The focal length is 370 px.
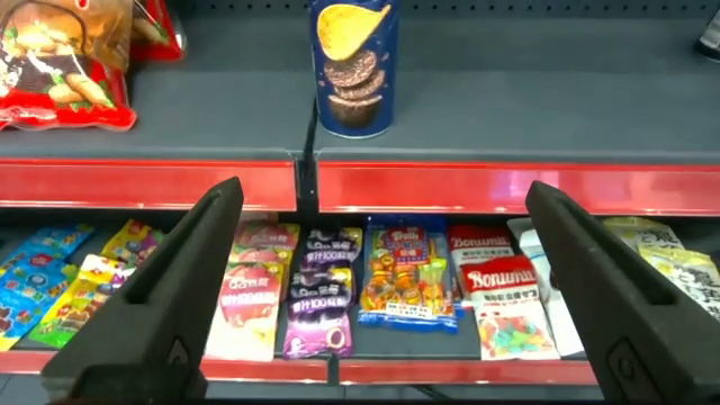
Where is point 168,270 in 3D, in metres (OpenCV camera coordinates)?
(-0.046, 0.014, 0.089)

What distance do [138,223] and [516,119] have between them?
703 millimetres

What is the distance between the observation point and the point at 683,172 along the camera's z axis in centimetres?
27.7

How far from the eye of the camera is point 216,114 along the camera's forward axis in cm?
32.5

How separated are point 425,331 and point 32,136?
0.545 m

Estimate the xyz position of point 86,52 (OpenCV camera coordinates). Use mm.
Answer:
(-238, -138, 317)

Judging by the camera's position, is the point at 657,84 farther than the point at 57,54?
Yes

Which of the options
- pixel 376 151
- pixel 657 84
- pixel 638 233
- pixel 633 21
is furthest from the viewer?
pixel 638 233

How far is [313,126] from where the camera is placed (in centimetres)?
31.7

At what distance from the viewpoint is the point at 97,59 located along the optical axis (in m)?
0.323

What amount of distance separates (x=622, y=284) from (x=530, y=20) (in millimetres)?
498

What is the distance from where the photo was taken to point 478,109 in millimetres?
325

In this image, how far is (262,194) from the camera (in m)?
0.290

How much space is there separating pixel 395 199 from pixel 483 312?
0.404m

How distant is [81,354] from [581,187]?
0.311 metres

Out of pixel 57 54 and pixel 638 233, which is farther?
pixel 638 233

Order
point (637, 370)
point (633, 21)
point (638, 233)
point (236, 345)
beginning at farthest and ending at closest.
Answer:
1. point (638, 233)
2. point (236, 345)
3. point (633, 21)
4. point (637, 370)

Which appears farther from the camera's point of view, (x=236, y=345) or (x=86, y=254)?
(x=86, y=254)

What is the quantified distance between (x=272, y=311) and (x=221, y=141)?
38.0 centimetres

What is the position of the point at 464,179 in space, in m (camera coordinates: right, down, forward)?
(0.079, -0.024, 0.280)

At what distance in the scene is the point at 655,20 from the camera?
0.474m

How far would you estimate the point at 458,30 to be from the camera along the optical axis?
1.474ft

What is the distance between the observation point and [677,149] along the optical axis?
11.34 inches
